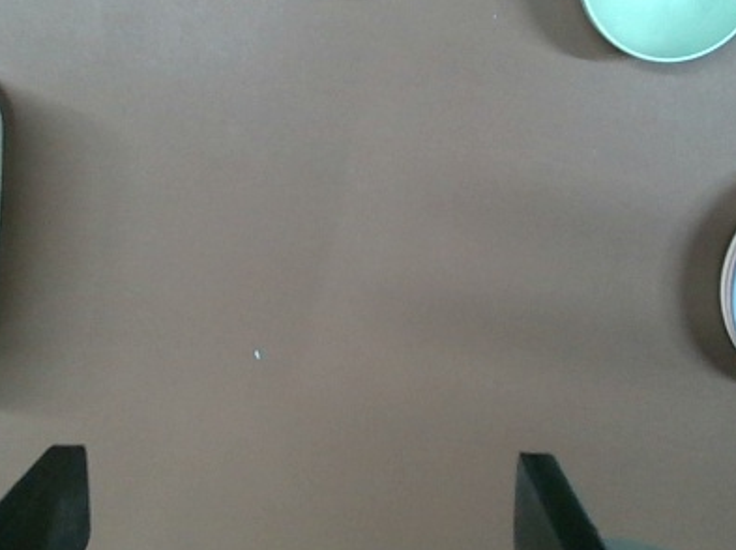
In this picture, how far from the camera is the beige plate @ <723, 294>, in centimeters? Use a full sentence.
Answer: The distance between the lens and the beige plate @ <723, 294> is 59.5 centimeters.
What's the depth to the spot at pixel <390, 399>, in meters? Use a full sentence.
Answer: The z-distance from the camera to the spot at pixel <390, 399> is 0.637 meters.
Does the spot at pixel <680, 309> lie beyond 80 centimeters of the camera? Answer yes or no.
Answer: no
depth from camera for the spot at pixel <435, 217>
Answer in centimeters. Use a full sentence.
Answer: In this image, the depth of the spot at pixel <435, 217> is roughly 59.7 centimeters.
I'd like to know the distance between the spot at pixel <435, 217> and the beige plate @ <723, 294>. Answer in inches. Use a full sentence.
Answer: The distance from the spot at pixel <435, 217> to the beige plate @ <723, 294> is 9.5 inches.
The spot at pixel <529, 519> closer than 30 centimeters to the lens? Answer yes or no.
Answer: yes
